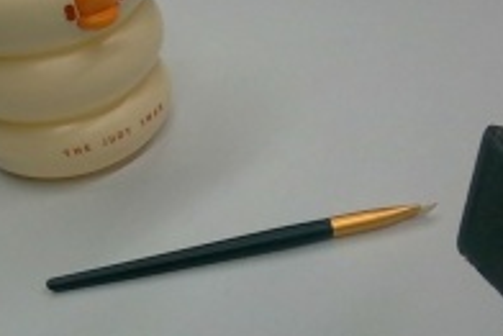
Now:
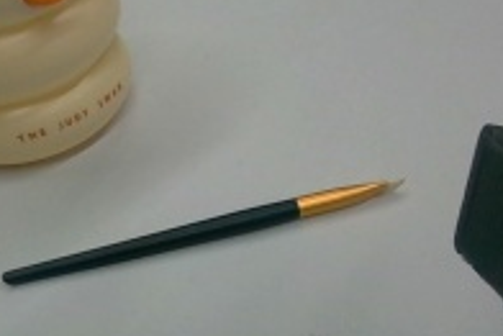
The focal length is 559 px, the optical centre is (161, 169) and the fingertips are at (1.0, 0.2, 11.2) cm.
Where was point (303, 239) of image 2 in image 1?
[335, 257]
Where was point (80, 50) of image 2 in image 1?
[125, 71]
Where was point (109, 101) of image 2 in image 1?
[150, 120]
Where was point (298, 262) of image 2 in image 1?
[330, 280]
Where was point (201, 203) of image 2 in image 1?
[236, 220]
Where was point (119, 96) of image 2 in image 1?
[160, 116]
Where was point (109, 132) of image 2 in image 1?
[149, 149]
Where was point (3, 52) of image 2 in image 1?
[54, 72]
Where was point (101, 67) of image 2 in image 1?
[143, 89]
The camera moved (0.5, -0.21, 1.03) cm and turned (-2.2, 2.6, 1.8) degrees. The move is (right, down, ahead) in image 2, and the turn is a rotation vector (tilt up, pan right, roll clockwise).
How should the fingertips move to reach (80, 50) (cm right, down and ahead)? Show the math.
Same point in image 1: (125, 71)
Lens distortion: small
With the camera's turn undone = (125, 71) rotated by (2.2, -2.6, -1.8) degrees = (96, 50)
Disparity in x = 96 - 80 = 16 px
Pixels from centre = 96 - 161 = -65 px
Depth = (focal length * move right - pixels from centre * move ahead) / disparity = (559 * 0.5 - (-65) * 1.03) / 16 = (279.5 - (-66.95)) / 16 = 346.45 / 16 = 21.7 cm
Right of the camera = (x - centre x) * depth / focal length = (80 - 161) * 21.7 / 559 = -3.1 cm
Down from the camera = (y - centre y) * depth / focal length = (50 - 169) * 21.7 / 559 = -4.6 cm
Offset = (right, down, depth) - fingertips = (-3.1, -4.6, 21.7) - (1.0, 0.2, 11.2) = (-4.1, -4.8, 10.5) cm
Would closing now pinch that exact spot? no
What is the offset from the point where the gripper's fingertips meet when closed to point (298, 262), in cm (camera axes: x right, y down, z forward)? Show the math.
Same point in image 1: (330, 280)
Lens distortion: small
With the camera's turn undone = (330, 280) rotated by (2.2, -2.6, -1.8) degrees = (305, 252)
Disparity in y = 252 - 262 = -10 px
Pixels from centre = 252 - 169 = 83 px
Depth = (focal length * move down - pixels from centre * move ahead) / disparity = (559 * (-0.21) - 83 * 1.03) / (-10) = (-117.39 - 85.49) / (-10) = -202.88 / (-10) = 20.3 cm
Right of the camera = (x - centre x) * depth / focal length = (298 - 161) * 20.3 / 559 = 5.0 cm
Down from the camera = (y - centre y) * depth / focal length = (262 - 169) * 20.3 / 559 = 3.4 cm
Offset = (right, down, depth) - fingertips = (5.0, 3.4, 20.3) - (1.0, 0.2, 11.2) = (4.0, 3.2, 9.1) cm
Would closing now pinch that exact spot? no
